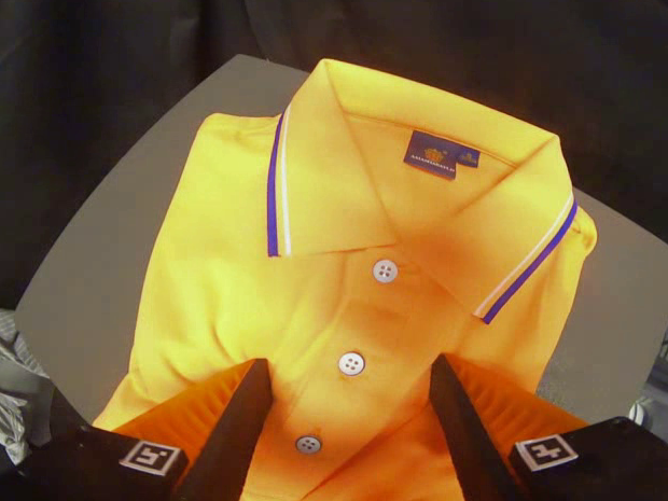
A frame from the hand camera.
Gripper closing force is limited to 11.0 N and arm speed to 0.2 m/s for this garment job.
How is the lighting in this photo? The middle of the view is brightly lit with strong, saturated colours, while the background is very dark.
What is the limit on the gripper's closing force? 11.0 N
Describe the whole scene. A yellow-orange polo shirt is laid out on a grey board, its collar edged with white and blue-purple stripes and a dark label inside the neck. Dark cloth surrounds the board, and some crumpled silvery material shows at the left edge. Two gripper fingers with black-and-white square markers come in from the bottom corners.
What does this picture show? A yellow-orange collared shirt with white buttons lies on a grey surface, with two dark gripper fingers reaching in from the bottom.
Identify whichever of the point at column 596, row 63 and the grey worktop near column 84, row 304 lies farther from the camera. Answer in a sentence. The point at column 596, row 63, it's more distant.
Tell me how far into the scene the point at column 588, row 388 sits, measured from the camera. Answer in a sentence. It's 19.1cm away.
